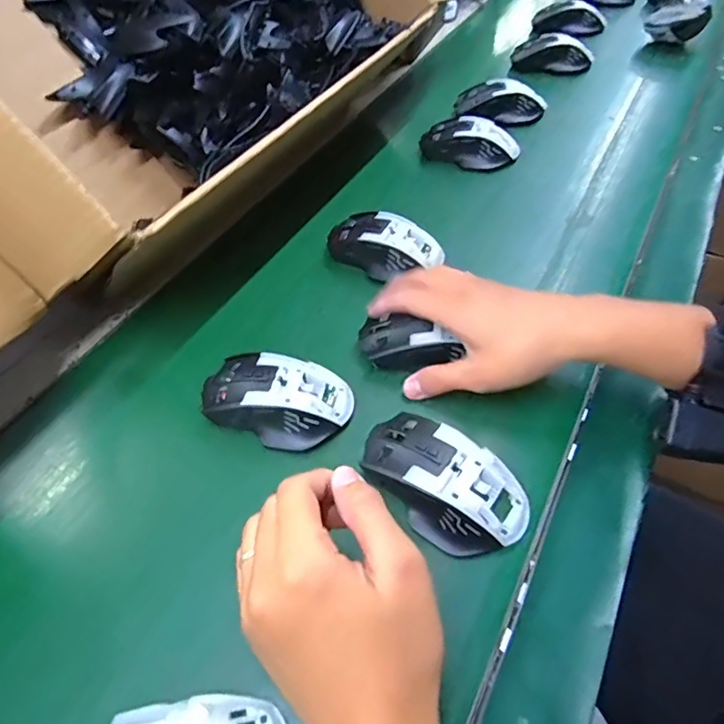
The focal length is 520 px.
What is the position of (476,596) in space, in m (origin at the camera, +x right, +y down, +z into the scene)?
(0.074, 0.152, 0.346)

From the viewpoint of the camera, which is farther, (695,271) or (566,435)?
(695,271)

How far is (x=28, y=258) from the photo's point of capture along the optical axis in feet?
1.31

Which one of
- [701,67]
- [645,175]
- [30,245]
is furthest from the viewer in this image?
[701,67]

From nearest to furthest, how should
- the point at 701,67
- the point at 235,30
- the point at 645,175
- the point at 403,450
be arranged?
the point at 403,450, the point at 235,30, the point at 645,175, the point at 701,67

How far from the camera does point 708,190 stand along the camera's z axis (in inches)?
21.94

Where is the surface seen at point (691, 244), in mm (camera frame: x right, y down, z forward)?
(329, -118, 523)

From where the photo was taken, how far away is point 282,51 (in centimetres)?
57.5

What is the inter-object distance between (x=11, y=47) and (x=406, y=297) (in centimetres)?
48.7

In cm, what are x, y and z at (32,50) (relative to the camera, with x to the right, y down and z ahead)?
(-34.4, -32.4, 50.9)

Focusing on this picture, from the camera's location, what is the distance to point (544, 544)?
1.137 feet

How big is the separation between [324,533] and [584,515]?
200mm

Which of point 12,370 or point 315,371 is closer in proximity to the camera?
point 315,371

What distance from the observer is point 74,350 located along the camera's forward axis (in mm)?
465

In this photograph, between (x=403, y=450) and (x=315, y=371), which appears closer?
(x=403, y=450)

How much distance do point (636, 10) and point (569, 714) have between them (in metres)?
1.09

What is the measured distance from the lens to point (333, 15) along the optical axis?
0.59 metres

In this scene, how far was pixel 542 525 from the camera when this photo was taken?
0.36 meters

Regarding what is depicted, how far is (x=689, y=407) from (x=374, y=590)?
23.9cm

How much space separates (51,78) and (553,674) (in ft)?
2.24

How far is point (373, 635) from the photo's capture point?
0.747 feet

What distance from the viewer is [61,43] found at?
0.52 metres
